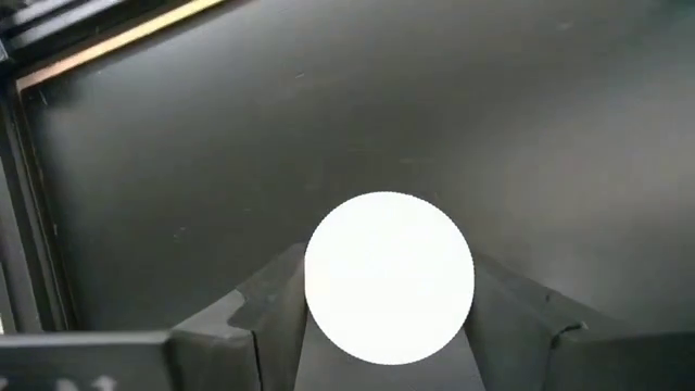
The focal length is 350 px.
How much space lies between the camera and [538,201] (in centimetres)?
18.2

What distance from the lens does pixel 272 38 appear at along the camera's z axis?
8.38 inches

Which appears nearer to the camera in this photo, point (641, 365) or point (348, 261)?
point (641, 365)

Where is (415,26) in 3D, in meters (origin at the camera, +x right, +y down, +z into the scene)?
(0.038, -0.101, 0.205)

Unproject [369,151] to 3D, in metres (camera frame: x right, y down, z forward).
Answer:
(0.011, -0.026, 0.197)

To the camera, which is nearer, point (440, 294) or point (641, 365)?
point (641, 365)

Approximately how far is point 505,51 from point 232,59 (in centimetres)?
16.0

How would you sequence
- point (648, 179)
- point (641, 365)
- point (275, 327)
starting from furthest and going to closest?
point (648, 179), point (275, 327), point (641, 365)

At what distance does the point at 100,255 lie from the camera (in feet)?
0.67

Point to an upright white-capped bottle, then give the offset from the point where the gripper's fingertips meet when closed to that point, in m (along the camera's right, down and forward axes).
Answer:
(388,276), offset (-0.001, 0.001, -0.019)

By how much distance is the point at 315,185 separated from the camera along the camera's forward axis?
0.20 metres

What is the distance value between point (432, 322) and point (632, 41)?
0.21 meters

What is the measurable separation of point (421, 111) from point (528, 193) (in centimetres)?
7.2

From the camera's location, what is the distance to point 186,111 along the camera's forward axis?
211 millimetres

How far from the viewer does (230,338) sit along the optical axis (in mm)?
54

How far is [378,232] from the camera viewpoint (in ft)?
0.30

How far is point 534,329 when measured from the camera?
0.215ft

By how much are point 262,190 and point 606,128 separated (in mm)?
189
